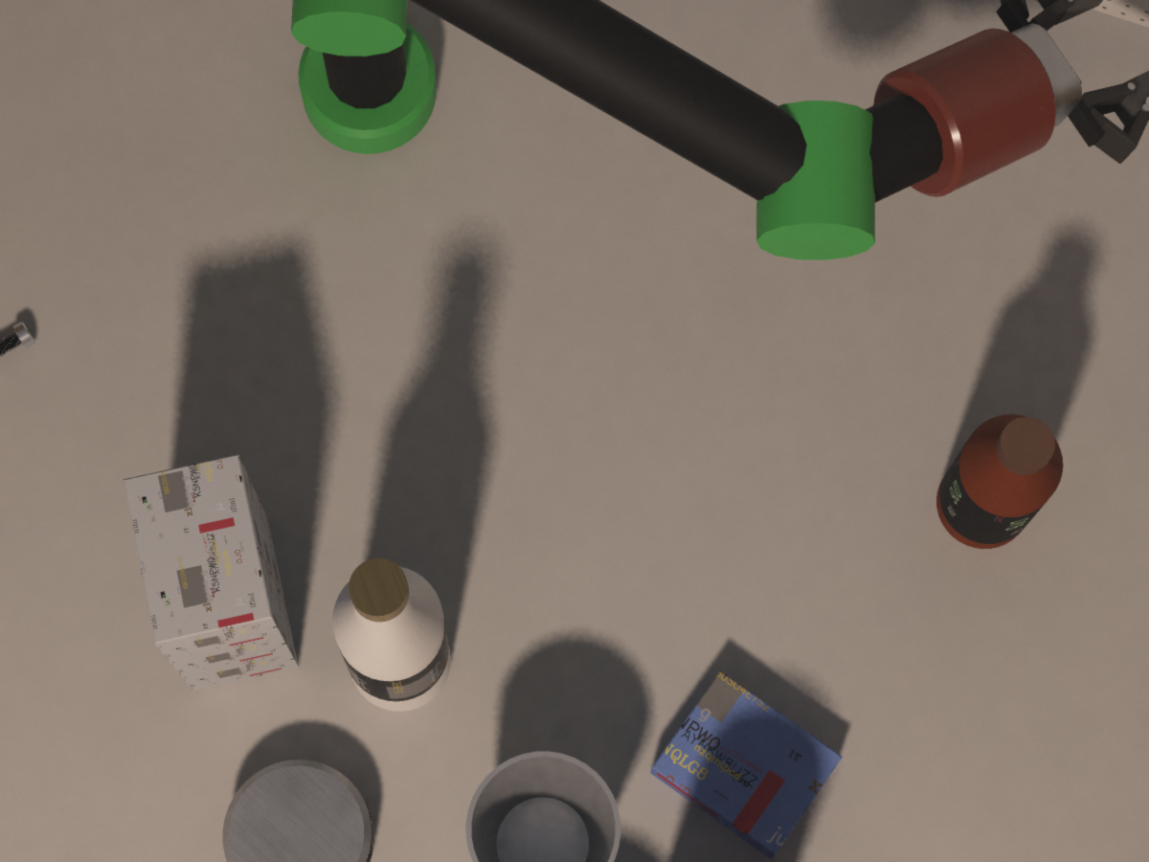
The 3D distance between the bottle seen at (1000, 481) and the box seen at (210, 573) comes to 0.44 meters.
Seen from the camera, the bottle seen at (1000, 481) lies at a depth of 1.48 meters.
The spot at pixel (829, 799) lies at roughly 1.56 meters from the camera.
